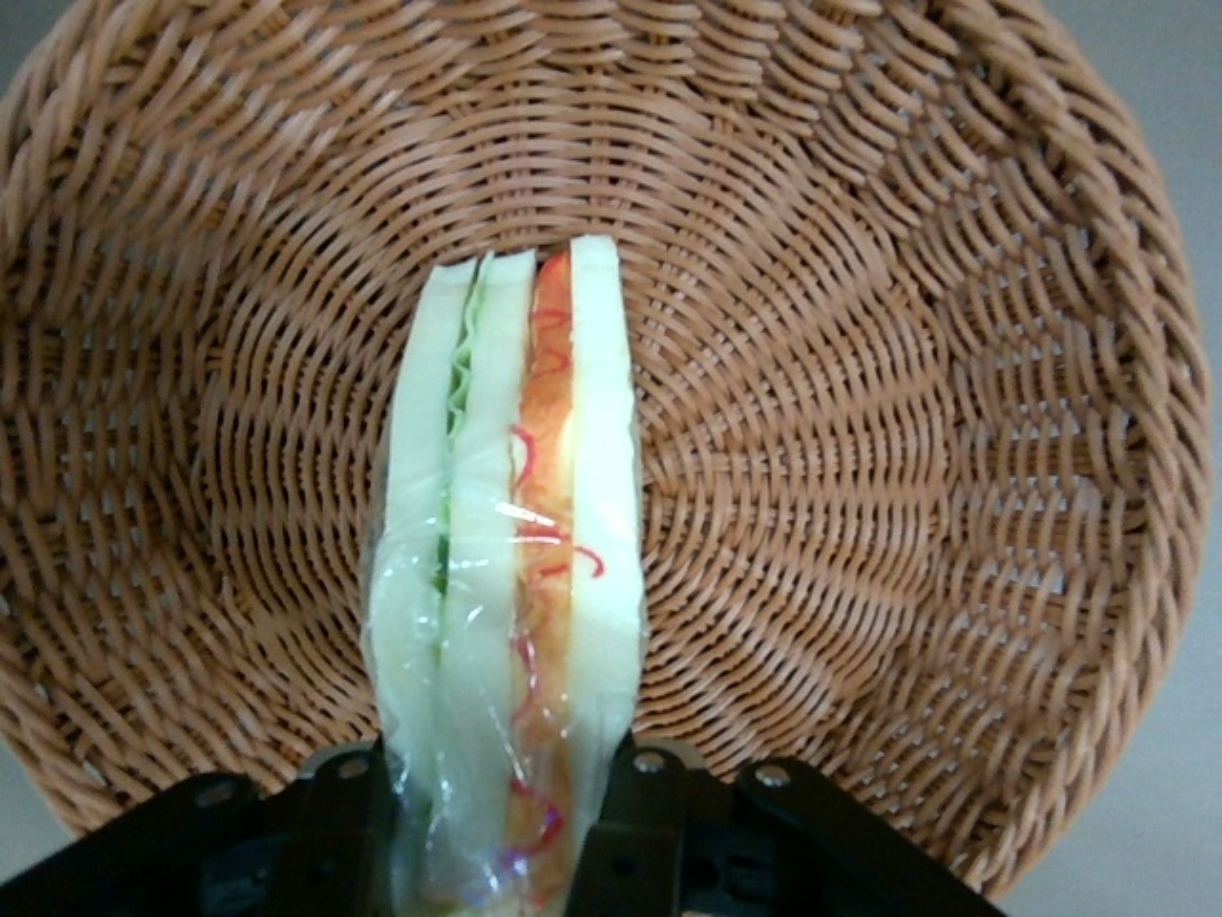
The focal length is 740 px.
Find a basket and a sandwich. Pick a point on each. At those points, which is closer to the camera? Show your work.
Basket: at (898, 440), depth ≈ 20.4 cm
Sandwich: at (506, 612), depth ≈ 12.9 cm
Compare the depths: 12.9 < 20.4
Closer to the camera: sandwich
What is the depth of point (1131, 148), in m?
0.155
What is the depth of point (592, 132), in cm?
19.2
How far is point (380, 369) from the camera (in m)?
0.203
